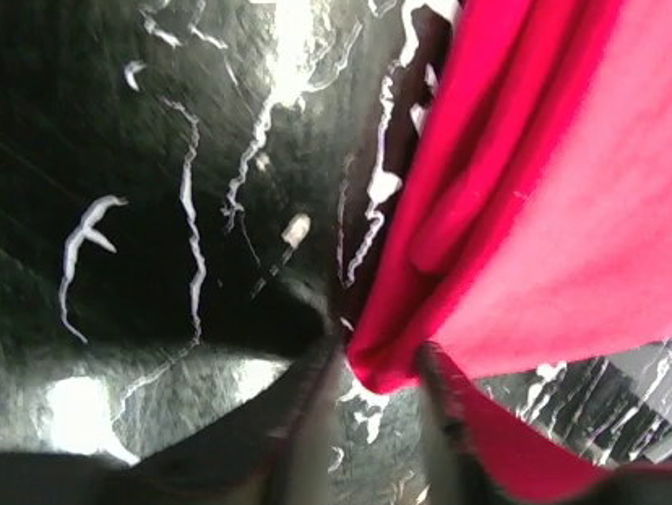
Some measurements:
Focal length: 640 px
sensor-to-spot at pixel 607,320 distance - 195 mm.
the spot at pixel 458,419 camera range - 94 mm.
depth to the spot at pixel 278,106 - 108 mm.
